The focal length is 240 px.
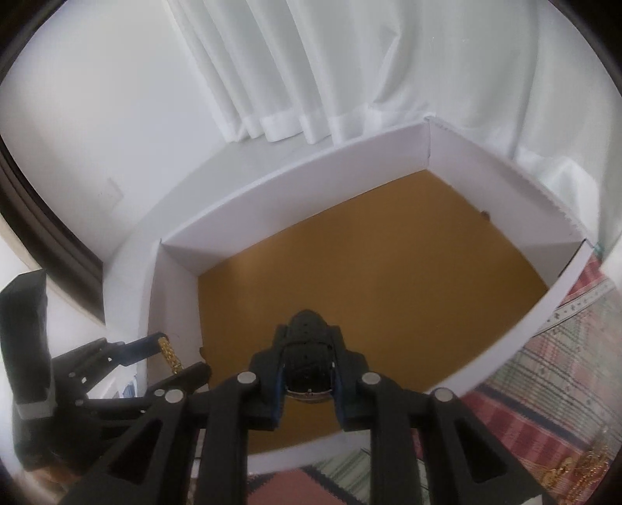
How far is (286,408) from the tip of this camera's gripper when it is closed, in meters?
0.146

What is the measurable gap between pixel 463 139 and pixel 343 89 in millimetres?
260

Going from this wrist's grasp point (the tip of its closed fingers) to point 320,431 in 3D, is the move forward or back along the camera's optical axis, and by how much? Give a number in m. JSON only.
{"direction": "forward", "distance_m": 0.068}

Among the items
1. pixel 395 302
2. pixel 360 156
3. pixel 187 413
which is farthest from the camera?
pixel 360 156

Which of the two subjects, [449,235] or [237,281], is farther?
[237,281]

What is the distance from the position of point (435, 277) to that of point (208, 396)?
0.858ft

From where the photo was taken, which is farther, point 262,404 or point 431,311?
point 431,311

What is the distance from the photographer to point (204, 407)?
0.222ft

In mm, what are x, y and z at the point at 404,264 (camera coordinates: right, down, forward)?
(118, -4, 276)

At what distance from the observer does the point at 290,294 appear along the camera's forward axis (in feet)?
0.992

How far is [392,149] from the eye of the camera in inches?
12.41

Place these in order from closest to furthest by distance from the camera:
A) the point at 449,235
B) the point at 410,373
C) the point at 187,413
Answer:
the point at 187,413 → the point at 410,373 → the point at 449,235

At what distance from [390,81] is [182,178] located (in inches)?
29.03

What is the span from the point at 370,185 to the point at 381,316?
21.7 centimetres

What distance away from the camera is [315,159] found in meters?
0.297

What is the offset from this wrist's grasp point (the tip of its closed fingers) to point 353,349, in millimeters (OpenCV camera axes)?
(48, 49, 109)

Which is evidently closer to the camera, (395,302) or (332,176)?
(395,302)

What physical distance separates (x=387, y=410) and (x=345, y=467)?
7.22 inches

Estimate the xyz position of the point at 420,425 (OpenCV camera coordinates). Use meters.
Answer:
(0.040, 0.055, 0.063)

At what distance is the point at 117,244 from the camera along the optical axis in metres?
0.657

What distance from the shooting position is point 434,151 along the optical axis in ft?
1.041

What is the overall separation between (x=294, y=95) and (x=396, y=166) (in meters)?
0.315

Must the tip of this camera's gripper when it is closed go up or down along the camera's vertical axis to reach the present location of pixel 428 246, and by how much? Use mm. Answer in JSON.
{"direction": "up", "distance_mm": 64}

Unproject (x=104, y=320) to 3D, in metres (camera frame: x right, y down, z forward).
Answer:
(-0.522, 0.135, 0.440)

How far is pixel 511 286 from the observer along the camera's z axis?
208 millimetres

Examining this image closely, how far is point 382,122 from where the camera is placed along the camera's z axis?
1.144 ft

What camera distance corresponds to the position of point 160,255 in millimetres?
296
